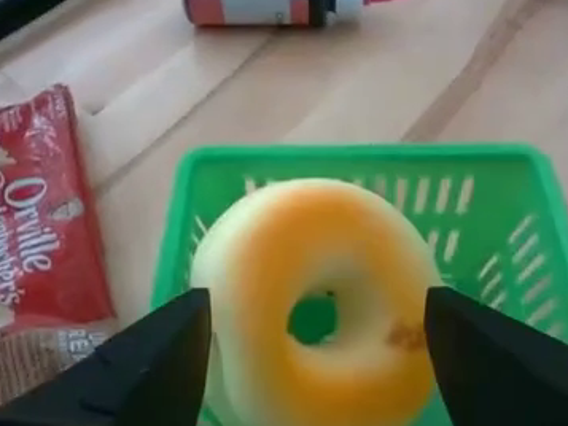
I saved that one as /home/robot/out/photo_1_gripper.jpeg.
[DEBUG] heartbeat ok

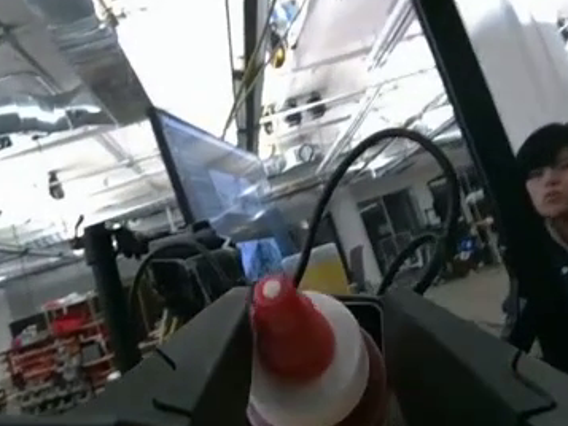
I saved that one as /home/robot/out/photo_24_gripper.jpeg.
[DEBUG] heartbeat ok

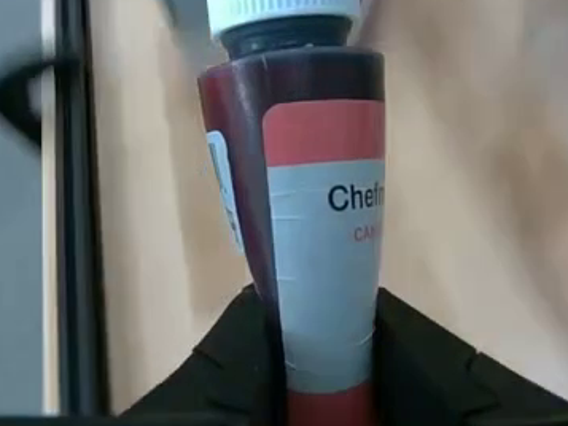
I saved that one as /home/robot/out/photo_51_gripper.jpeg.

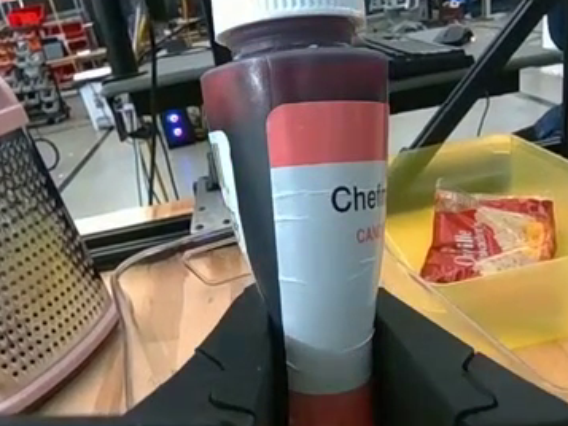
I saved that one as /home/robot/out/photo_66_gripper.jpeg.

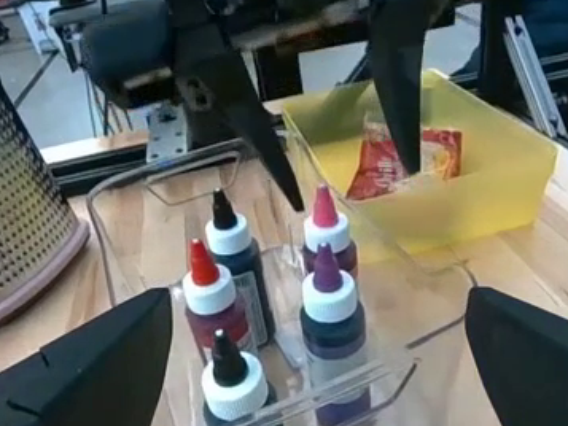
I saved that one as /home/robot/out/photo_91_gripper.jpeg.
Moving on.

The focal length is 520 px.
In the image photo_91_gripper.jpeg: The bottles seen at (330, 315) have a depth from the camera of 0.258 m.
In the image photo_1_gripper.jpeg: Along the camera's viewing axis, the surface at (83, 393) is 0.061 m out.
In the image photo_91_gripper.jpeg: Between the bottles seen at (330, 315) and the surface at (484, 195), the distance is 0.210 m.
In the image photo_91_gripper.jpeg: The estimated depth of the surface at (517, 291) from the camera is 0.376 m.
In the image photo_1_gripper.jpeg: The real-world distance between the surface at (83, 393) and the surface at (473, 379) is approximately 0.062 m.
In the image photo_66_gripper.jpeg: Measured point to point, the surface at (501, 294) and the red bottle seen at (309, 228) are 0.272 m apart.
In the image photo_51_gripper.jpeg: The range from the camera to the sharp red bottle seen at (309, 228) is 0.081 m.
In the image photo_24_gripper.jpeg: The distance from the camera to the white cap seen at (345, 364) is 0.099 m.
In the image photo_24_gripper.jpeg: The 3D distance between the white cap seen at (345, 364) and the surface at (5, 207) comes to 5.150 m.
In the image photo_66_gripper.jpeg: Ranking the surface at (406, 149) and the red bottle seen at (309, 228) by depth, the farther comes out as the surface at (406, 149).
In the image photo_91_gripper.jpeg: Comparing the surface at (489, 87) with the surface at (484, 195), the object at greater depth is the surface at (489, 87).
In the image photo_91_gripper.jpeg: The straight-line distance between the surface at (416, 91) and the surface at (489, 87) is 0.460 m.
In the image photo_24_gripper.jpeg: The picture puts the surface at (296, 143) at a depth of 4.989 m.
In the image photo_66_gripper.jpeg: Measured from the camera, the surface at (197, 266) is 0.526 m away.
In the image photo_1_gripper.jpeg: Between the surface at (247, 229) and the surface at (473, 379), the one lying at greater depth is the surface at (247, 229).
